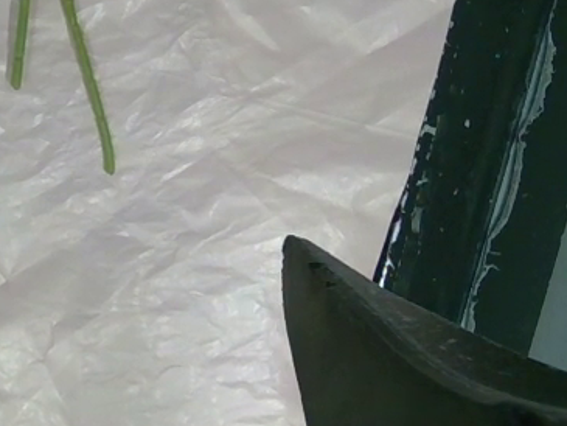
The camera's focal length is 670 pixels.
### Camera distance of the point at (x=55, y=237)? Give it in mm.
342

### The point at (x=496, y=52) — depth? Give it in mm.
421

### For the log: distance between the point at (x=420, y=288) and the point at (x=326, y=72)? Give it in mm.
148

